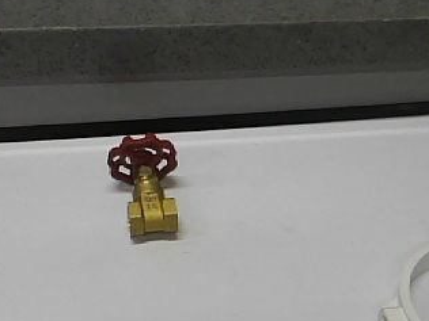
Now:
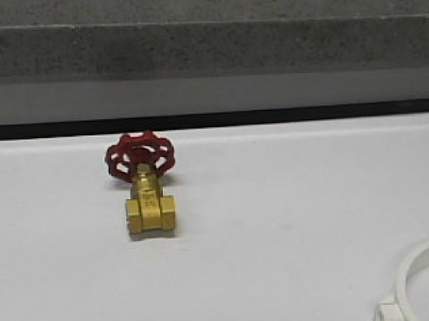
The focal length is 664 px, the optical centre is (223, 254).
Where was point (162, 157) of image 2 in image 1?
[164, 160]
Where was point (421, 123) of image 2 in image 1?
[423, 126]
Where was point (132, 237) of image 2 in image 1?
[134, 240]
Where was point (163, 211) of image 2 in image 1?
[165, 214]
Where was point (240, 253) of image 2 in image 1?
[243, 256]
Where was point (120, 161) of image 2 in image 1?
[122, 164]
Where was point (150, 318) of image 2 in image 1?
out of view
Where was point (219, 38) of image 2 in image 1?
[221, 40]
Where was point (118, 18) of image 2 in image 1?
[121, 20]
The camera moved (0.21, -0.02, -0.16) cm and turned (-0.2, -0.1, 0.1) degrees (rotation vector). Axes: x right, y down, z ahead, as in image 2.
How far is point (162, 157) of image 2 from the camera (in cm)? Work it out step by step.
Match in image 1: (164, 160)
Lens distortion: small
With the camera's turn undone = (164, 160) rotated by (0.2, 0.1, -0.1) degrees = (165, 158)
Disparity in x = 165 - 162 = 3 px, too small to triangulate
Depth by eye ≈ 51.1 cm
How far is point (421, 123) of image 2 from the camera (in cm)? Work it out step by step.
Match in image 1: (423, 126)
Lens distortion: small
With the camera's turn undone = (423, 126) rotated by (0.2, 0.1, -0.1) degrees = (424, 123)
Disparity in x = 424 - 421 = 3 px, too small to triangulate
Depth by eye ≈ 59.2 cm
